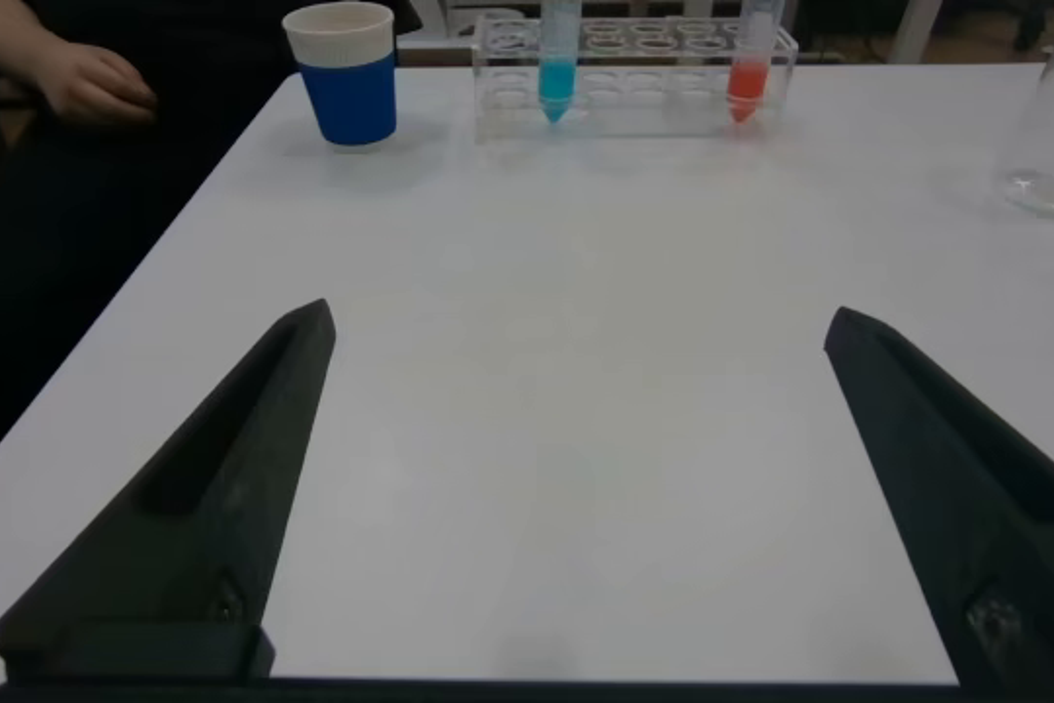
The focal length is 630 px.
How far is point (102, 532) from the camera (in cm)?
7.6
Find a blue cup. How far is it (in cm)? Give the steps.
Pixel: (338, 32)
Edges: (302, 75), (392, 73)
Apparent size = √((392 - 302)² + (75 - 73)²) = 90 px
Actual size ≈ 6.3 cm
Distance from the camera = focal length × actual size / apparent size = 630 × 6.3 / 90 = 44.1 cm
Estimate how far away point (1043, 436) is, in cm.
29.0
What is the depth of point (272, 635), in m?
0.226
